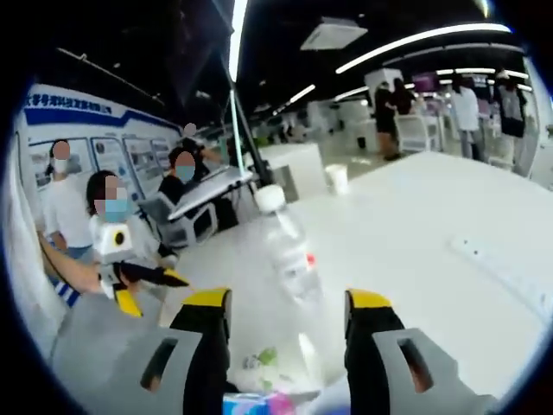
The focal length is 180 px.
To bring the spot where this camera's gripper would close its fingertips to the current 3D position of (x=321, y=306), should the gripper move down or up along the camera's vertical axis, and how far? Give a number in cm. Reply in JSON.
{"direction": "down", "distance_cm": 8.4}

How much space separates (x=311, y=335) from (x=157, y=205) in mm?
1473

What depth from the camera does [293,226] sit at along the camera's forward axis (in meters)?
0.208

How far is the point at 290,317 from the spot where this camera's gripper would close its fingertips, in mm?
148

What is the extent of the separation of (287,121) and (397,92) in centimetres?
284.0

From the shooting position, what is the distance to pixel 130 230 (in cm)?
58.6

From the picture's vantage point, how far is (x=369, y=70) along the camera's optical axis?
3.234 meters

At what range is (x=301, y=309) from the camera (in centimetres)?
24.5

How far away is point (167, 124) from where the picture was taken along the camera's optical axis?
11.941 feet

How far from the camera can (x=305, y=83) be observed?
154.07 inches

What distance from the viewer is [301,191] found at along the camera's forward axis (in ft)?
6.847

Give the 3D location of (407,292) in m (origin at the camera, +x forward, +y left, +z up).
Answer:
(0.200, -0.174, -0.117)

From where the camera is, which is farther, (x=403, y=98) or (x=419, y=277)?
(x=403, y=98)

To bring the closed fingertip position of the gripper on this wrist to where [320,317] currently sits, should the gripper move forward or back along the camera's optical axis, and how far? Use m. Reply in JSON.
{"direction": "forward", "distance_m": 0.094}

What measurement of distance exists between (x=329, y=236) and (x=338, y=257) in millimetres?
73

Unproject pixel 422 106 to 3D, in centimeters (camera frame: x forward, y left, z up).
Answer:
(200.6, -224.7, 171.9)

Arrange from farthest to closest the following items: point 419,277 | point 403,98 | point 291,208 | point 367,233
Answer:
point 403,98 → point 291,208 → point 367,233 → point 419,277

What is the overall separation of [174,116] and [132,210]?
321.8cm

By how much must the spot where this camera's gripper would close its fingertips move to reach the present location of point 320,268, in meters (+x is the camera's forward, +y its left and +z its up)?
(0.184, -0.052, -0.047)

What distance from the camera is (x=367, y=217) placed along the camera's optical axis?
0.405m

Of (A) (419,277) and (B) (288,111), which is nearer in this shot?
(A) (419,277)

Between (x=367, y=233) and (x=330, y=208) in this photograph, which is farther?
(x=330, y=208)

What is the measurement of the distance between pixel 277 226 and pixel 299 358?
141 mm

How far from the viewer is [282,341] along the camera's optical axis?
7.91 inches

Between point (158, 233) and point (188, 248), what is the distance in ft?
4.028

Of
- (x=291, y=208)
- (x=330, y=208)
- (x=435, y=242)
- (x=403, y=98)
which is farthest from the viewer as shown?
(x=403, y=98)

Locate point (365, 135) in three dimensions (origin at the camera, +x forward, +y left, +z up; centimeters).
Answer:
(383.7, -191.0, 182.4)
